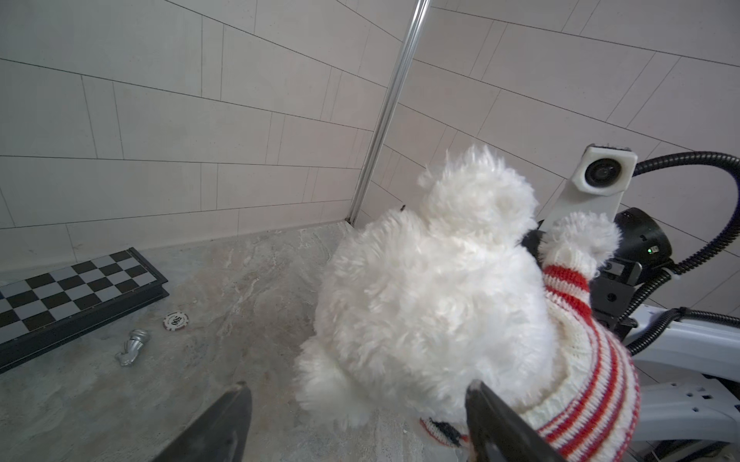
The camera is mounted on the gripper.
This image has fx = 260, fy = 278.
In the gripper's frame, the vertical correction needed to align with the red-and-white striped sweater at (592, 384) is 4 centimeters down.
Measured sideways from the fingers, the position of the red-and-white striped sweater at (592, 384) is 13 centimeters right.
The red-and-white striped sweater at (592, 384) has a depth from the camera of 14 centimeters.
